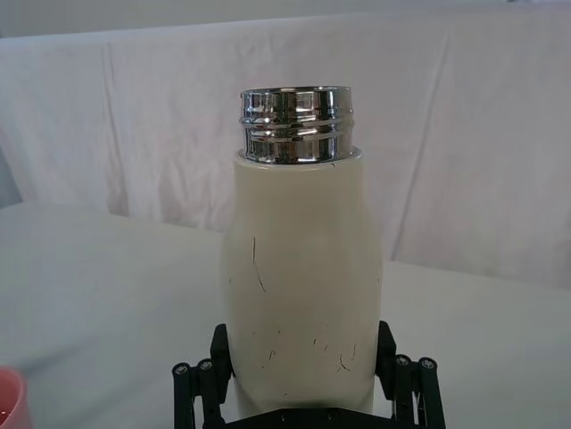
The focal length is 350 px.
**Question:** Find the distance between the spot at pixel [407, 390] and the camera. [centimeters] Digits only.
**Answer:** 13.9

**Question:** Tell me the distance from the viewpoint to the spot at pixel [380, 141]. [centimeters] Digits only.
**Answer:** 47.5

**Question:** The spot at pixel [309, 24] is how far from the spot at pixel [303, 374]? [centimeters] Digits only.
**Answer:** 46.2

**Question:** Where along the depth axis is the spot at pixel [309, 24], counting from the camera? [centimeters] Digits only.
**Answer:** 46.5

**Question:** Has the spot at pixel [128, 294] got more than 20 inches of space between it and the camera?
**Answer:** nope

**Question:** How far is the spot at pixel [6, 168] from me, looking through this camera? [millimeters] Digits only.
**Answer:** 800

